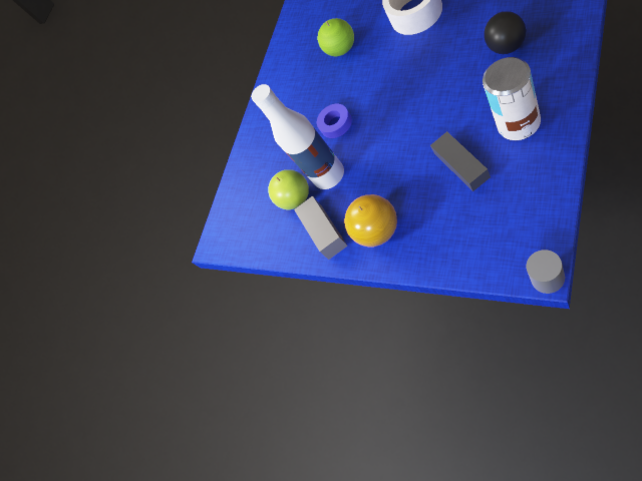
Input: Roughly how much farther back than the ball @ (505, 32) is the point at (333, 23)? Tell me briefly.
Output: Close to 17.1 cm.
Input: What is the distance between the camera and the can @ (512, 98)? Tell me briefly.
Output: Somewhere near 82.7 cm.
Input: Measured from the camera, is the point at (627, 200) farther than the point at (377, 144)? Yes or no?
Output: yes
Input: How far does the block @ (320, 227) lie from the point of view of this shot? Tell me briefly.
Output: Roughly 96.9 cm.
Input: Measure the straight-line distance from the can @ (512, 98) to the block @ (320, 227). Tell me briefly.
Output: About 35.0 cm, straight-line.
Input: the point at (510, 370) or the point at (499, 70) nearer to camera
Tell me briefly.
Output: The closer one is the point at (499, 70).
